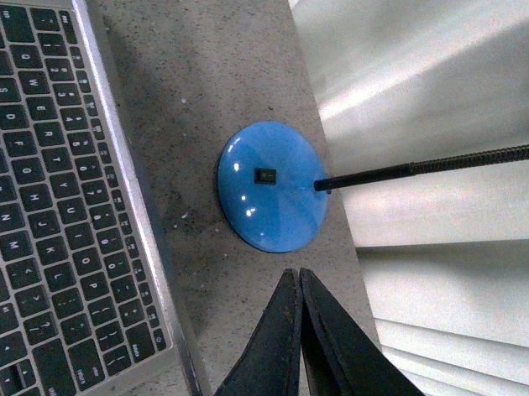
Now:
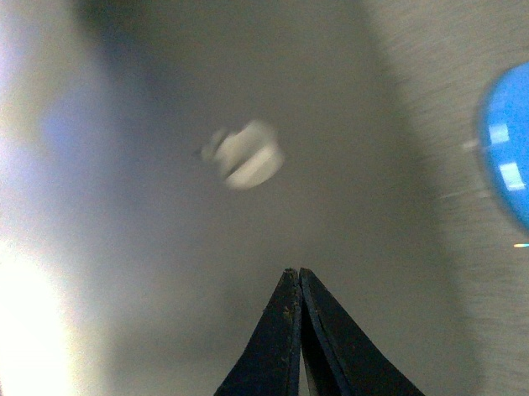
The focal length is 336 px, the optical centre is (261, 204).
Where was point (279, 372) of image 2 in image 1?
on the gripper
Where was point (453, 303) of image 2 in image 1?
[148, 307]
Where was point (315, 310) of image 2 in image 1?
on the gripper
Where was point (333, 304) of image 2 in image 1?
on the gripper
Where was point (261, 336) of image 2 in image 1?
on the gripper
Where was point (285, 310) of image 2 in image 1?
on the gripper
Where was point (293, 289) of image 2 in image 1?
on the gripper
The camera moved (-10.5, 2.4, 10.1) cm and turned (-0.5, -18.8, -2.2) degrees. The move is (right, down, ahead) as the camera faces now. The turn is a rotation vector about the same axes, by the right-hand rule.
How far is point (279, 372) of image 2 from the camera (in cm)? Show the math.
Same point in image 1: it moves with the camera, so can't triangulate
Depth ≈ 6.1 cm
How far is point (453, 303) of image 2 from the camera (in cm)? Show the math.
Same point in image 1: (148, 307)
Lens distortion: small
With the camera's turn undone = (148, 307) rotated by (0.5, 18.8, 2.2) degrees = (259, 296)
Parallax in x = 259 − 453 = -194 px
Pixels from centre = 259 − 261 = -2 px
Depth = (focal length × move right − pixels from centre × move ahead) / parallax = (336 × (-10.5) − (-2) × 10.1) / (-194) = (-3528 − (-20.2)) / (-194) = -3507.8 / (-194) = 18.1 cm
